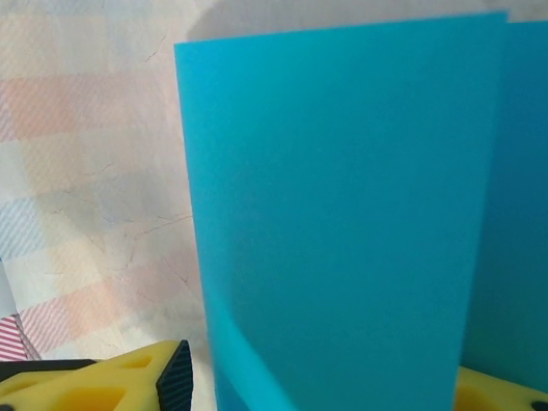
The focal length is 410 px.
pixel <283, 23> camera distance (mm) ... 87
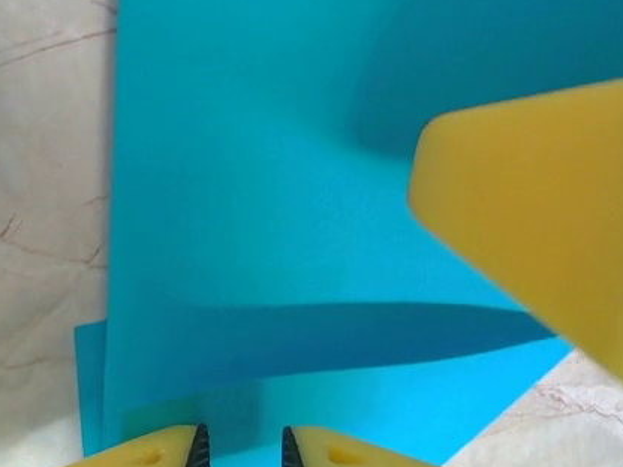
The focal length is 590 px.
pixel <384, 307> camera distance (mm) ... 136
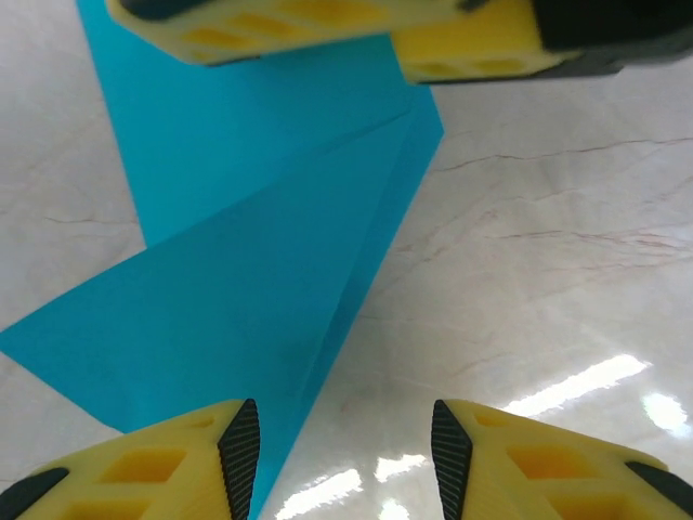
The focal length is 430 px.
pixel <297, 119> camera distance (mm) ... 129
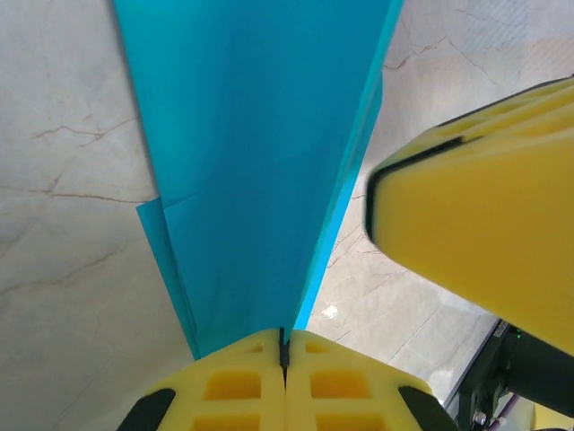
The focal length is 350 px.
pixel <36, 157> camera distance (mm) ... 63
